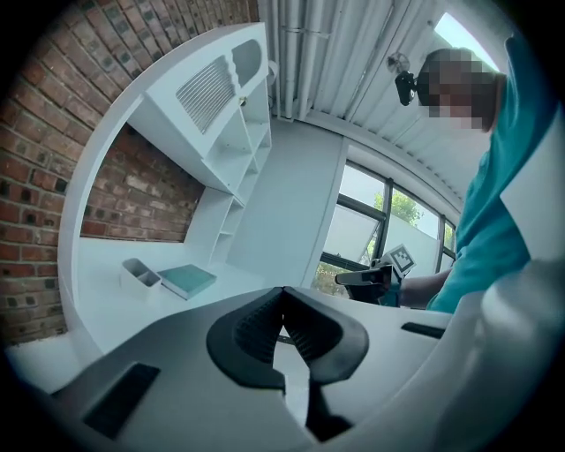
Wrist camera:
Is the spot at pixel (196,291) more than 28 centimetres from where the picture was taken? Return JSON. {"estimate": true}
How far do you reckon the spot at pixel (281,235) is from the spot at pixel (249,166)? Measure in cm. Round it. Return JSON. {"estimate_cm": 74}
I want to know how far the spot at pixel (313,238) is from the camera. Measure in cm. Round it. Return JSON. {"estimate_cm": 140}
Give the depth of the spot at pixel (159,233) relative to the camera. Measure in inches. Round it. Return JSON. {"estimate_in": 25}
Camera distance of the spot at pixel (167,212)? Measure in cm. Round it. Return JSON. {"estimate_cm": 65}
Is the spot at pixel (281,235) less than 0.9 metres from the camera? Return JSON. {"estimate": false}
